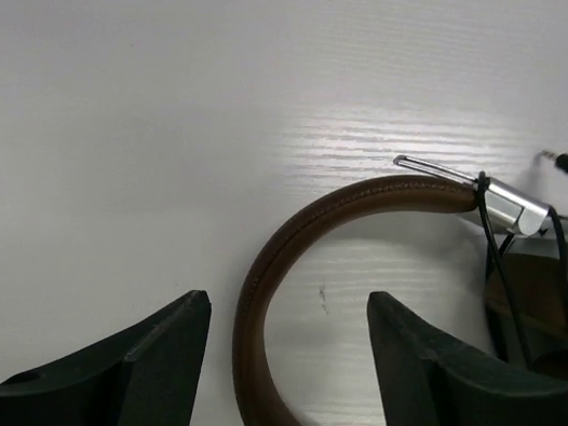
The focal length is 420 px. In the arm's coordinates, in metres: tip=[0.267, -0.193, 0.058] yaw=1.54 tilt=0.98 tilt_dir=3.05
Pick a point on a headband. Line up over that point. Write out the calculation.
Headband: pixel (279, 258)
Where the gripper would land: (281, 297)
Error right in the picture ≈ -0.002 m
Error up in the picture ≈ 0.016 m
Picture right, in the arm's axes = (cos(yaw), sin(yaw)) = (cos(1.54), sin(1.54)) = (0.031, 1.000)
Picture up, in the arm's axes = (-sin(yaw), cos(yaw)) = (-1.000, 0.031)
Move = error right * picture right + error up * picture up = -0.002 * (0.031, 1.000) + 0.016 * (-1.000, 0.031) = (-0.016, -0.002) m
New position = tip + move = (0.267, -0.193) + (-0.016, -0.002) = (0.251, -0.195) m
Length of the move = sqrt((-0.016)^2 + (-0.002)^2) = 0.016 m
Already lined up (within 0.02 m)? 0.016 < 0.02, so yes
